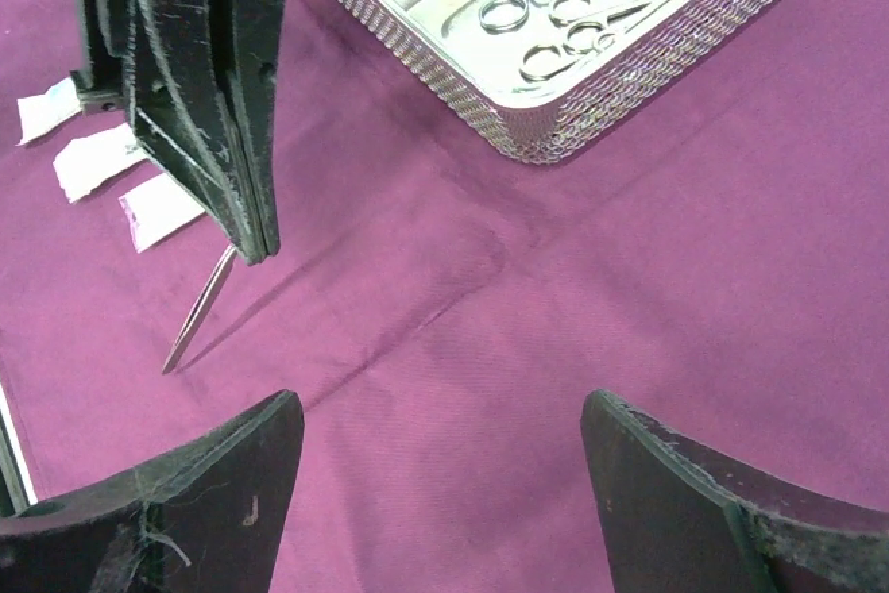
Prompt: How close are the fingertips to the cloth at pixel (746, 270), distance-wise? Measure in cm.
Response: 20.9 centimetres

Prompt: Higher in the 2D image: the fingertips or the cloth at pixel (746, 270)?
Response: the cloth at pixel (746, 270)

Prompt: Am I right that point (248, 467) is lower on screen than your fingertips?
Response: yes

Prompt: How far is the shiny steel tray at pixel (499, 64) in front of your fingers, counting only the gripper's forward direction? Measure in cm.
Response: 27.2 centimetres

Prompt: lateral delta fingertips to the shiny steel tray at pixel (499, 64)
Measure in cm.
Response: 3.5 centimetres to the right

